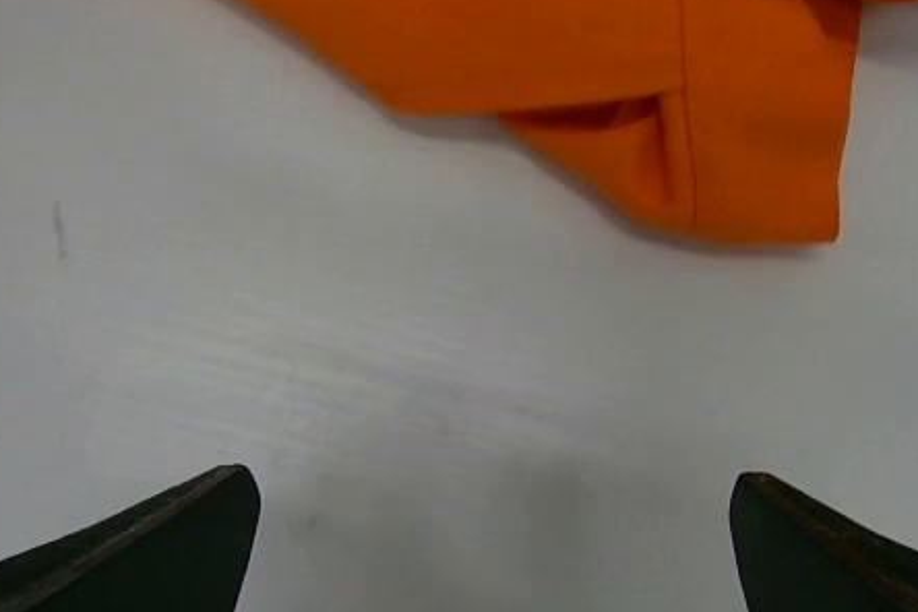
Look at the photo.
What is the depth value of the cloth at (658, 36)? No need to be exact. Reply in plain English. -> The camera is separated from the cloth at (658, 36) by 228 mm.
In order to align with the cloth at (658, 36), should the arm translate left or right? Reply in plain English. -> To line up with the cloth at (658, 36), the gripper must shift right.
